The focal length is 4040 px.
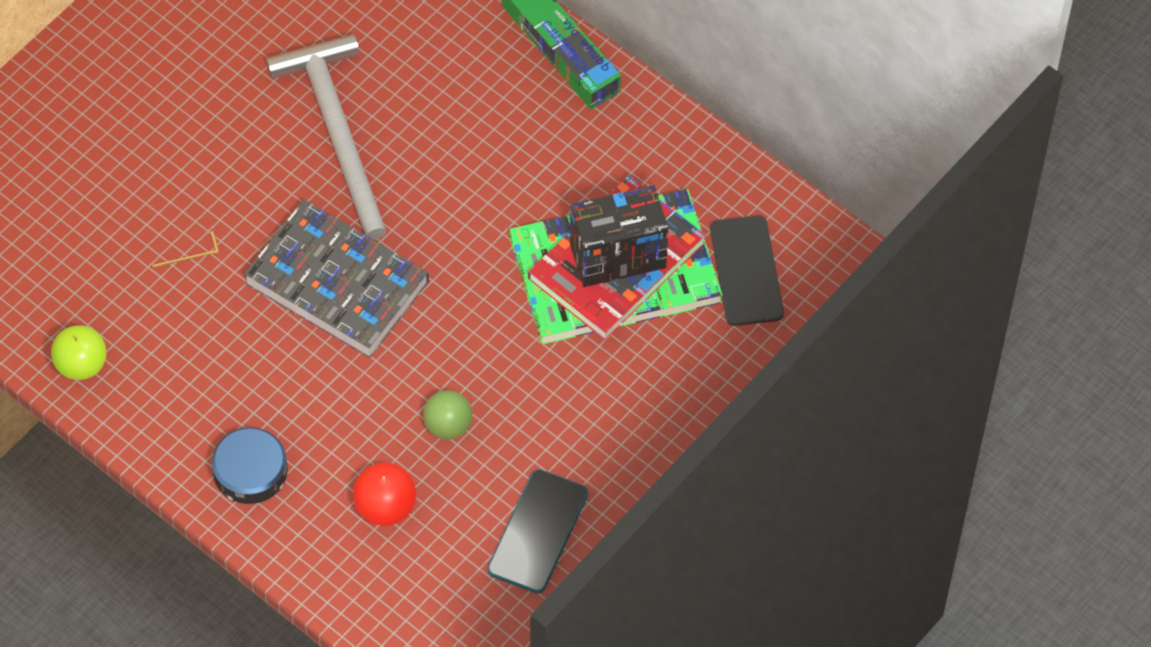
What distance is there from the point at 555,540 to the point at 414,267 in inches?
15.10

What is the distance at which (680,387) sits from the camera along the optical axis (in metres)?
4.69

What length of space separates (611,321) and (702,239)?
6.23 inches

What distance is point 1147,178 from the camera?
229.19 inches

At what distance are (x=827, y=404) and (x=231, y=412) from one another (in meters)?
0.76

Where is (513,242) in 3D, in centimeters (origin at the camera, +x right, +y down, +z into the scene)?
(-7.3, -9.6, 476.1)

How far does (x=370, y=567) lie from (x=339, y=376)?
0.25 m

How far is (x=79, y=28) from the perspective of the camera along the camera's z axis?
16.135 feet

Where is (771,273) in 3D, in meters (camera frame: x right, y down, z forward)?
(0.230, -0.059, 4.757)

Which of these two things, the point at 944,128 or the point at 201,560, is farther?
the point at 201,560

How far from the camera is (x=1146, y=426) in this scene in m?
5.63

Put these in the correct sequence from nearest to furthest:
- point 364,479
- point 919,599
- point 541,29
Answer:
point 364,479, point 541,29, point 919,599

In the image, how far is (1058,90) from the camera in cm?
429.2

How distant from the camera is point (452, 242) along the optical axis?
4.78 meters

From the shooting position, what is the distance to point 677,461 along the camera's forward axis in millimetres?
4048

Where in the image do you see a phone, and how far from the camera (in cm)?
(746, 270), 475.8 cm

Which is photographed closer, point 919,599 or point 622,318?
point 622,318

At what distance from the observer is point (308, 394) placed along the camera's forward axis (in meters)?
4.68

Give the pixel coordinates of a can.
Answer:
(249,465)
